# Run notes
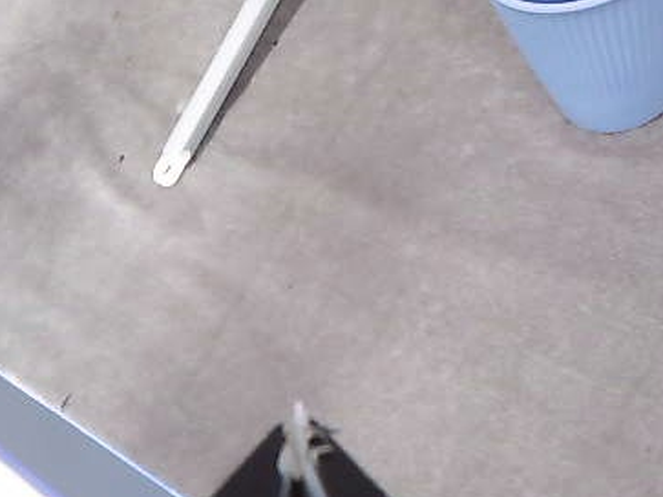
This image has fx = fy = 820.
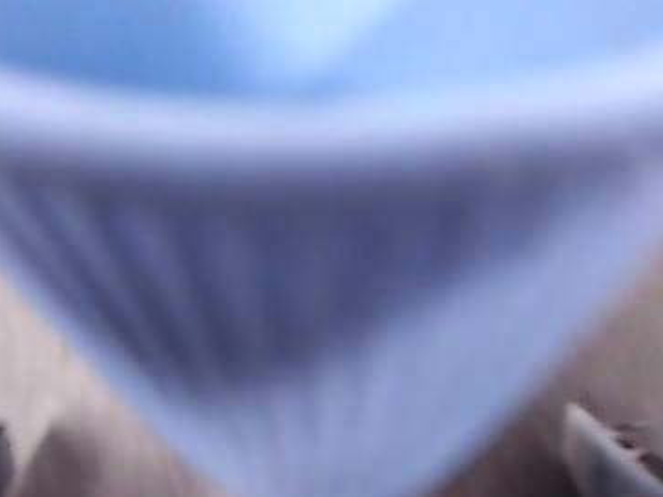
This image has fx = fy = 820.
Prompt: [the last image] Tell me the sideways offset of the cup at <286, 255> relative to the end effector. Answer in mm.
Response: I need to move sideways to line up with the cup at <286, 255>, and the move is 2 millimeters to the left.

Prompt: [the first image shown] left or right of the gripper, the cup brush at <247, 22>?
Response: To grasp the cup brush at <247, 22>, the jaws have to slide left.

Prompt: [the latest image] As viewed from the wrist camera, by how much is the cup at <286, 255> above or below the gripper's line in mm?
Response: In the wrist camera image, the vertical offset of the cup at <286, 255> from the gripper's pointing line is 52 millimeters up.

